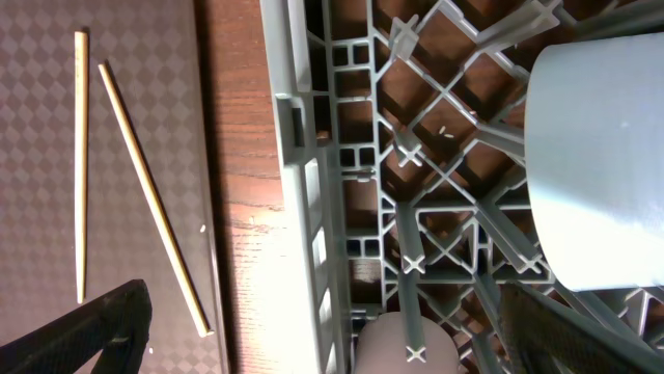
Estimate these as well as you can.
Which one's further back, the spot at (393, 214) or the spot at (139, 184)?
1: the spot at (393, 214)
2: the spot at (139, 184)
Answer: 2
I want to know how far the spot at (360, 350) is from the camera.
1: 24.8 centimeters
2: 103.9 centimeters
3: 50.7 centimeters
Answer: 1
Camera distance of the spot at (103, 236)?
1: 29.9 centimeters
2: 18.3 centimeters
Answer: 1
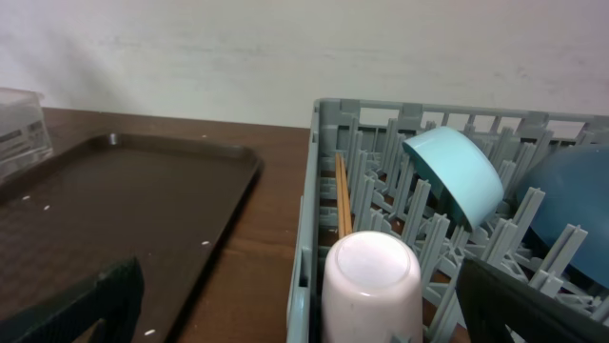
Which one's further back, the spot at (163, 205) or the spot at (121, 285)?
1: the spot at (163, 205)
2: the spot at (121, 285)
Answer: 1
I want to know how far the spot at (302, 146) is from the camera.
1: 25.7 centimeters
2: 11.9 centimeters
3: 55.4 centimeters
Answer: 3
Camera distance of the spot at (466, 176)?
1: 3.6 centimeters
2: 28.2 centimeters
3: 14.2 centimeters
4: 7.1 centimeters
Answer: 2
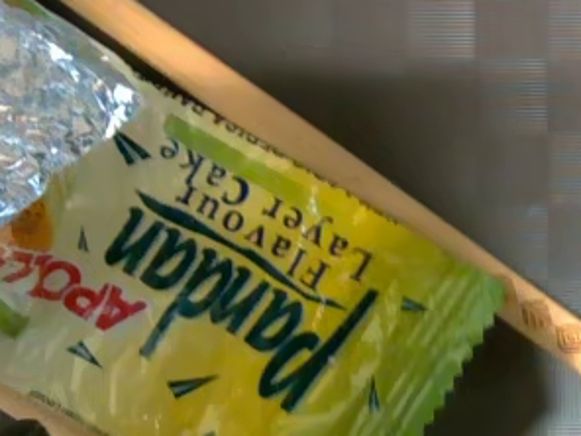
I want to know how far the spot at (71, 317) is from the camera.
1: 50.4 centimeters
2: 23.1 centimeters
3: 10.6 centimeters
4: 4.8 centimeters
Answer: 3
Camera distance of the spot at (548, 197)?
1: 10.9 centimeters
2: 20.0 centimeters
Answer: 1
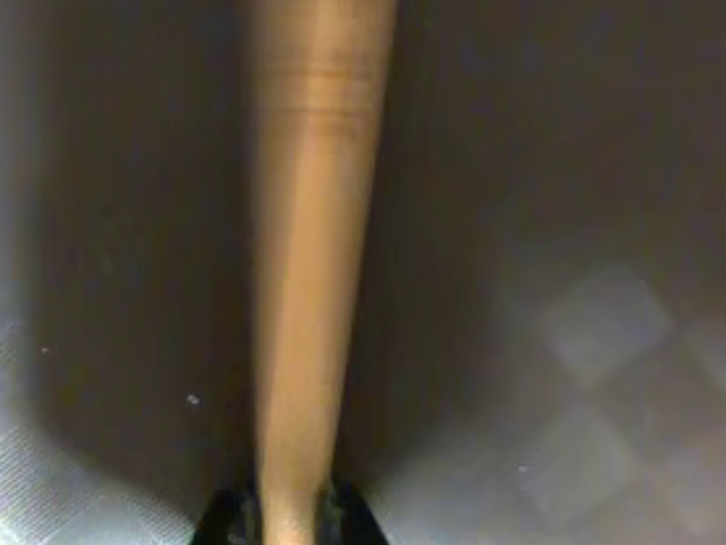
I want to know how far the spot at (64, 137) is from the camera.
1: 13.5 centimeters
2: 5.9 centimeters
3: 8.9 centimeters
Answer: 3
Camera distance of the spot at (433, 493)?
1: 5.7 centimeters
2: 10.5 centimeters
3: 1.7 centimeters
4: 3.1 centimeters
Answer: 2
